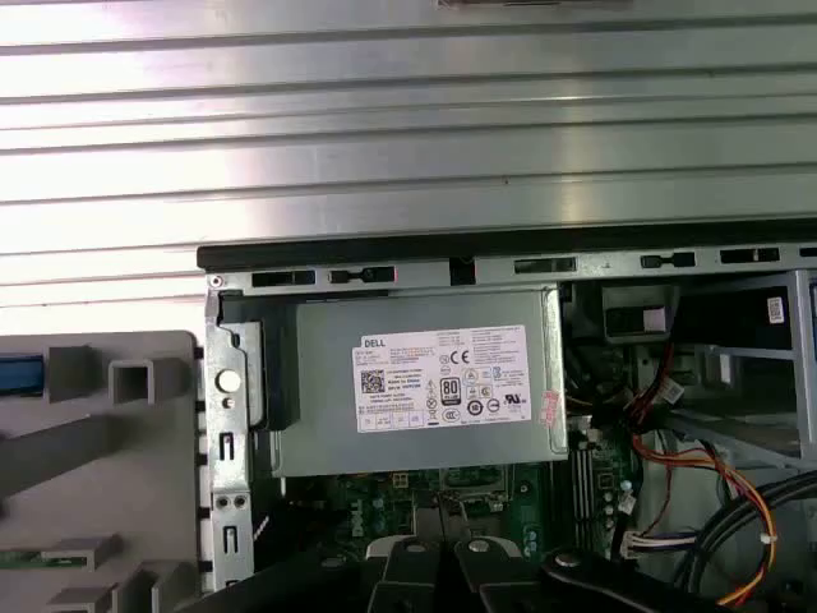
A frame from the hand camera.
Question: Is the holder at pixel (x=78, y=422) nearer to the camera than the power supply at pixel (x=434, y=395), or the other way round?
Answer: the power supply

Question: What's the power supply at pixel (x=434, y=395)'s width? Roughly is fine.
Answer: approximately 75 mm

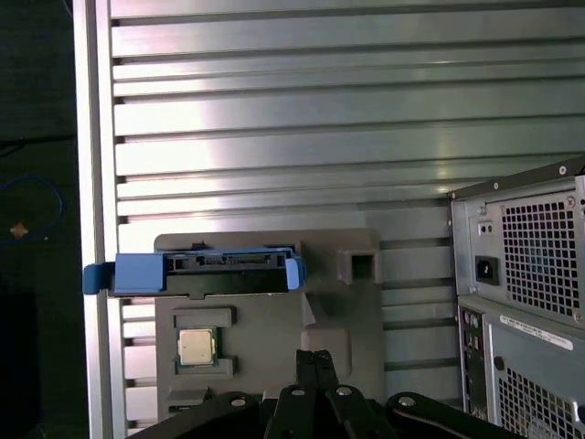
Question: What's the small chip at pixel (x=194, y=346)'s width? Roughly is fine.
Answer: approximately 36 mm

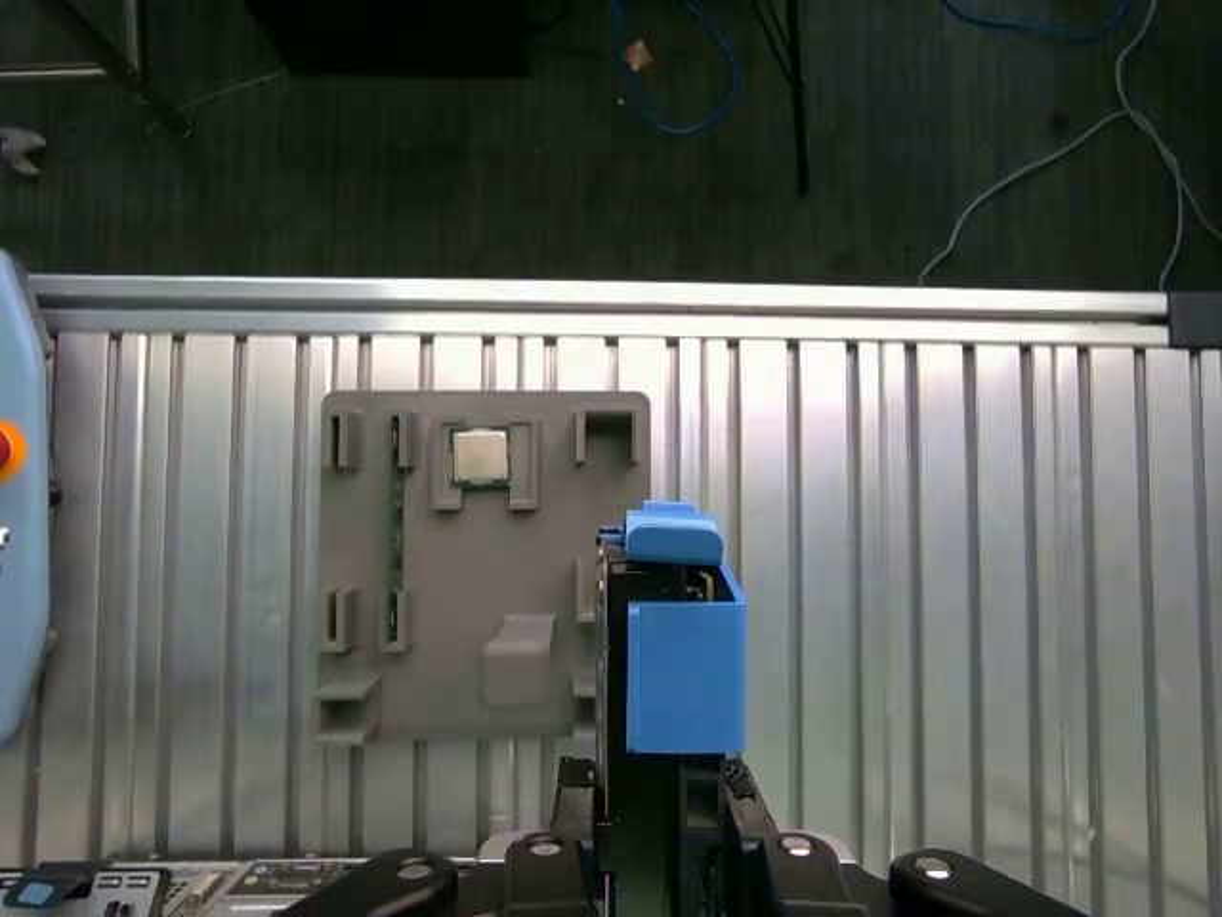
Question: What's the chip at pixel (x=480, y=457)'s width? Roughly is fine.
Answer: approximately 33 mm

